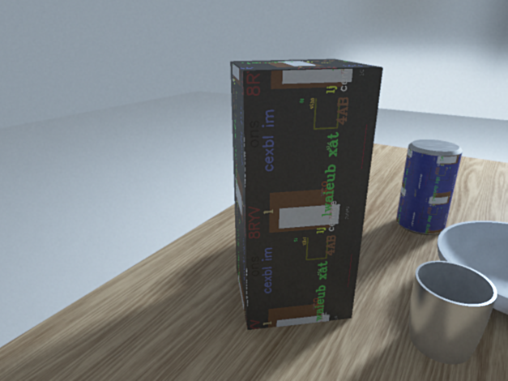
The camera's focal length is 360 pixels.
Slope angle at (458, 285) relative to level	88 deg
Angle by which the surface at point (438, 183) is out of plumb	0 deg
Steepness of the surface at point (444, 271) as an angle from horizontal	90 deg
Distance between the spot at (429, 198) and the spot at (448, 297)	6.8 inches
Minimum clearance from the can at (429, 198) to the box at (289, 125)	6.0 inches
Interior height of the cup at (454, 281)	2.5 inches
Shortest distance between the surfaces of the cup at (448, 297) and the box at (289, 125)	1.9 inches
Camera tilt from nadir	67 deg
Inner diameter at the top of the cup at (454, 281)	2.2 inches
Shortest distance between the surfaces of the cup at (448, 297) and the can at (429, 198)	6.6 inches
